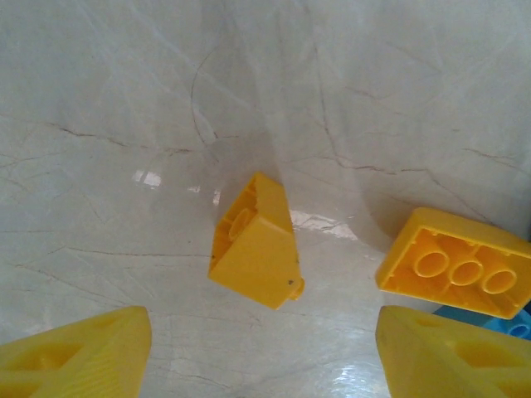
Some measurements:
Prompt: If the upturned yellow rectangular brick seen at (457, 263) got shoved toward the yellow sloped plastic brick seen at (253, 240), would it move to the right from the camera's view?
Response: no

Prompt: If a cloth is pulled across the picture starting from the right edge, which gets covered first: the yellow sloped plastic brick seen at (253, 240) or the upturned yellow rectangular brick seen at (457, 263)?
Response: the upturned yellow rectangular brick

